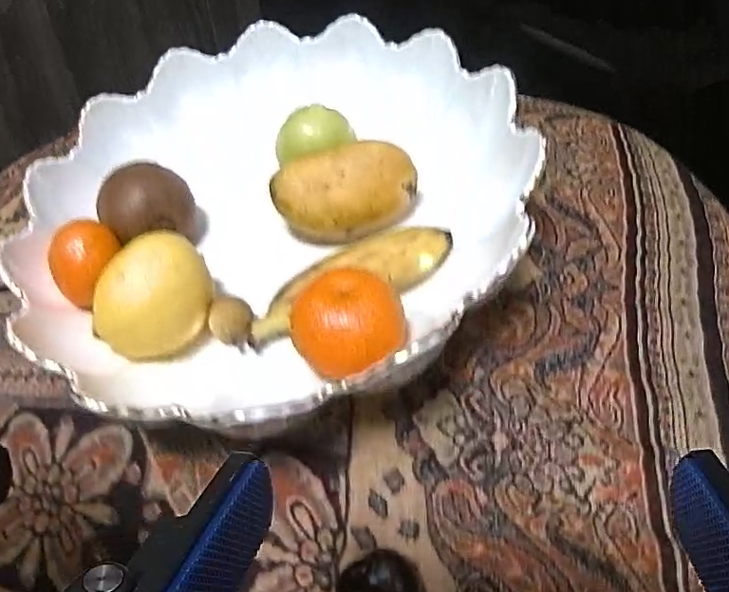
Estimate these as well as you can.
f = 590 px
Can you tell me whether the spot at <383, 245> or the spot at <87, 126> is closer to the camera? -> spot at <383, 245>
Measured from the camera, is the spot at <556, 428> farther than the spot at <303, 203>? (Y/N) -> N
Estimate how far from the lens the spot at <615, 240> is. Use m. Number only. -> 0.30
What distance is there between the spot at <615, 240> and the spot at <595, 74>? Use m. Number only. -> 0.19
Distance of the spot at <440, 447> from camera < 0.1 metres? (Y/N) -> N
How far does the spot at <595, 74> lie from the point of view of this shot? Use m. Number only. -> 0.41
